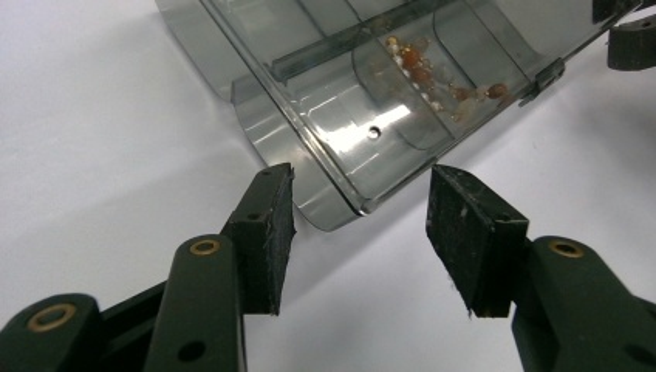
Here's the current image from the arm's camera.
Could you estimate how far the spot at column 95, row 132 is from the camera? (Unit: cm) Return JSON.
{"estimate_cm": 12.1}
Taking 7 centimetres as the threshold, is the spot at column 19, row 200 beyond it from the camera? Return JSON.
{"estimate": true}
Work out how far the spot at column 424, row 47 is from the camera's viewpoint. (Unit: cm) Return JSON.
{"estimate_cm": 17.4}
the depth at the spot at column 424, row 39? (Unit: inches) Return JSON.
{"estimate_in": 6.9}
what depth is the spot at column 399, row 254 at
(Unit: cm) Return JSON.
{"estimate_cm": 14.1}
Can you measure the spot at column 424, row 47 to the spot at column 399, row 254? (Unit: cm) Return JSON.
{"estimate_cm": 10.8}
